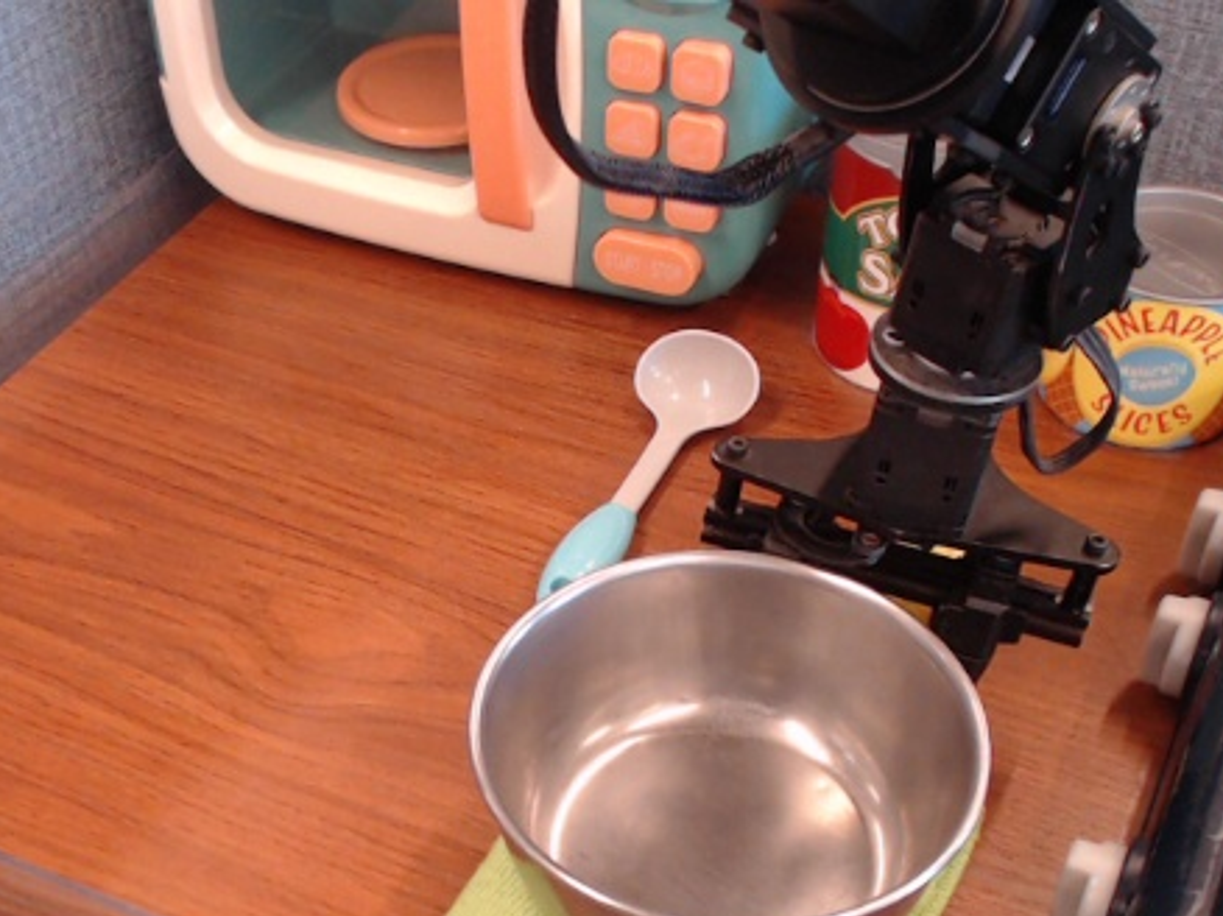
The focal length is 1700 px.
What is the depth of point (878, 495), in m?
0.42
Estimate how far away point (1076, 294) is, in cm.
37.0
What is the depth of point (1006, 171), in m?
0.32
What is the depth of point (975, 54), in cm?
27.8
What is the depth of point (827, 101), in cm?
29.9
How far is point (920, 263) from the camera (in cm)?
37.9
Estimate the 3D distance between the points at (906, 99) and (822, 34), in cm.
2.2
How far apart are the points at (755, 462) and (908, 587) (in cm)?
5.2
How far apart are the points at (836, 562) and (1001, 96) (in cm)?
15.0
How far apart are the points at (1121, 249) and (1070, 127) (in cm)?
5.4
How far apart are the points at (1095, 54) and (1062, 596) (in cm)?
14.8
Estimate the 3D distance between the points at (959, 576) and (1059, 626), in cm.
2.8
